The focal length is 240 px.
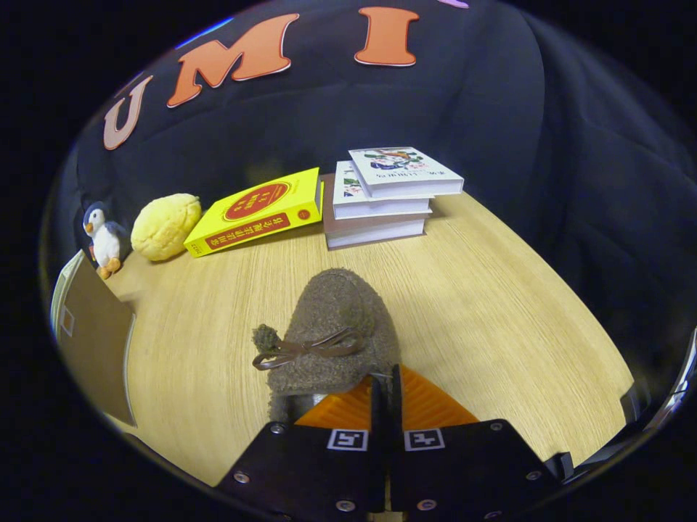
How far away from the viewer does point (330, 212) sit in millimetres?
392

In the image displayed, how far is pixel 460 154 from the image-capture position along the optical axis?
0.609 metres

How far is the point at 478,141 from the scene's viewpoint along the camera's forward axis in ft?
1.850

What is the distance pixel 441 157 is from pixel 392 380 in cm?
71.6

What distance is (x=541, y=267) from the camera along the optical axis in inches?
10.91

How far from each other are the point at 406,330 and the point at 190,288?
33.8 cm

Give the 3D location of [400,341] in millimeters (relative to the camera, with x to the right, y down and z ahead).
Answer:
(52, 95, 229)

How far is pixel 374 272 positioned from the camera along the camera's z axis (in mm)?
321

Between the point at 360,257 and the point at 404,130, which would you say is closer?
the point at 360,257

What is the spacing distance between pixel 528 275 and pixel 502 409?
0.735 feet

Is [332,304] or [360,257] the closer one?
[332,304]

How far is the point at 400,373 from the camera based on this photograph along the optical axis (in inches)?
4.63

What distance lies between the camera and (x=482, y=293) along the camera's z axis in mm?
263

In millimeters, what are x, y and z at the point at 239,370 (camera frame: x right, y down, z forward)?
(-125, 132, 215)

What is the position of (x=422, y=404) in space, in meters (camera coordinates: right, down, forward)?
(0.031, 0.075, 0.086)

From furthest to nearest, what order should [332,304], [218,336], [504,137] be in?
[504,137], [218,336], [332,304]

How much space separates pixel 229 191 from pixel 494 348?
0.729 metres

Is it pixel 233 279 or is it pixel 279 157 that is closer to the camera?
pixel 233 279

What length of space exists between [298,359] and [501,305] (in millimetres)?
244

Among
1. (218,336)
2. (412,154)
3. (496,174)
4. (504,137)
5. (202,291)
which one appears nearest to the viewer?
(218,336)

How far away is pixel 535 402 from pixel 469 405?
0.239 feet

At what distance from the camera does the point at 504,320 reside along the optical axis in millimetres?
224

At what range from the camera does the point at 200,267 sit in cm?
36.9
